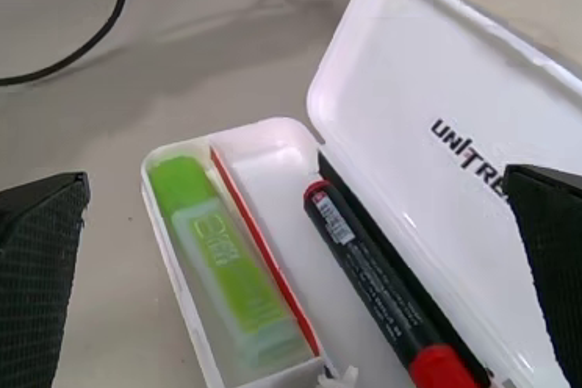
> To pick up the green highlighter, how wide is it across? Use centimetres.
about 2.5 cm
